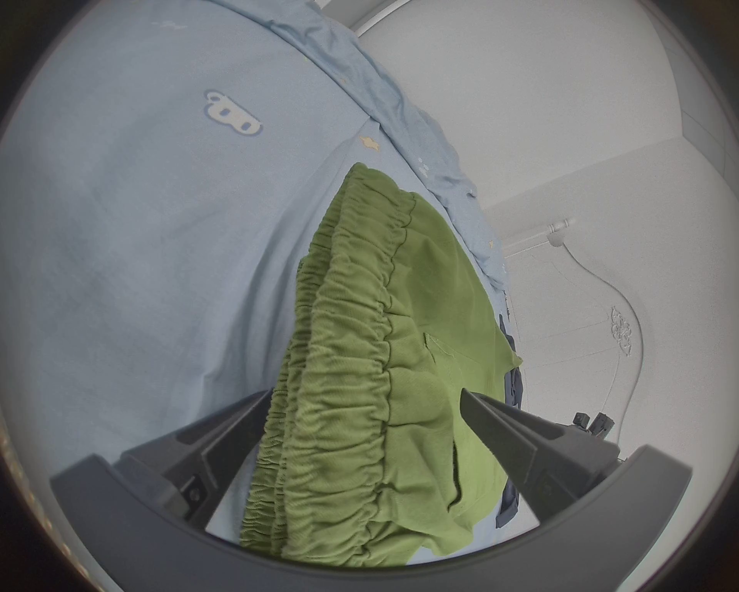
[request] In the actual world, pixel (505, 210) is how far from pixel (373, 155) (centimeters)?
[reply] about 158.8 centimeters
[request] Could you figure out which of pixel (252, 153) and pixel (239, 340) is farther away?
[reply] pixel (252, 153)
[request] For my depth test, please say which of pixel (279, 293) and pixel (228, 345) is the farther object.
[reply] pixel (279, 293)
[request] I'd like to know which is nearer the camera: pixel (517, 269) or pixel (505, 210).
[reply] pixel (517, 269)
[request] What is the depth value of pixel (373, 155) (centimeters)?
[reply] about 22.9 centimeters
